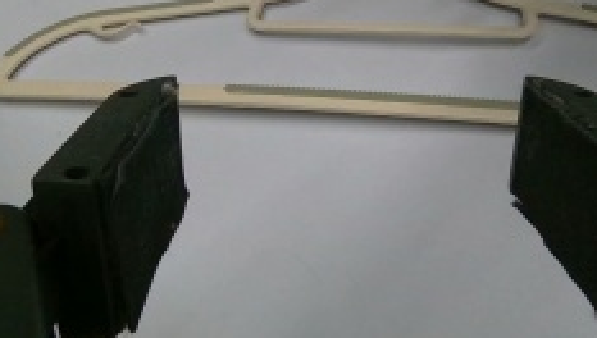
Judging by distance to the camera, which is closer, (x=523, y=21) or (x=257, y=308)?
(x=257, y=308)

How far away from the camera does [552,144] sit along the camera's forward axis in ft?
0.299

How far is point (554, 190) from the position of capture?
9.1cm

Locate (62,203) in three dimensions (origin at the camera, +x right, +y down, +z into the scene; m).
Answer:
(-0.030, 0.004, 0.073)

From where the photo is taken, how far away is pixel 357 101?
266mm

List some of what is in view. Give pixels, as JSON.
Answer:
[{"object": "hanger", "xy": [388, 32]}]

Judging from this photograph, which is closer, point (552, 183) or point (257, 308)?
point (552, 183)

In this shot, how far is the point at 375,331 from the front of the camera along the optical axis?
0.663 ft

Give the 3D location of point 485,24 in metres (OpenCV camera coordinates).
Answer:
(0.102, -0.079, 0.293)

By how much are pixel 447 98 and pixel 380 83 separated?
0.033 meters

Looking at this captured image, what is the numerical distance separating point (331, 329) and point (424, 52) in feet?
0.499

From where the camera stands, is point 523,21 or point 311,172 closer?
point 311,172

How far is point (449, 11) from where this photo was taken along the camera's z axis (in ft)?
0.990

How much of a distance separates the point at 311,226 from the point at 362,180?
31mm

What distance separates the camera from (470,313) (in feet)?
0.665

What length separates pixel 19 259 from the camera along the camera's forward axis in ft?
0.218

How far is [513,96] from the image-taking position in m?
0.261

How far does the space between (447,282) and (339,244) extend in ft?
0.142
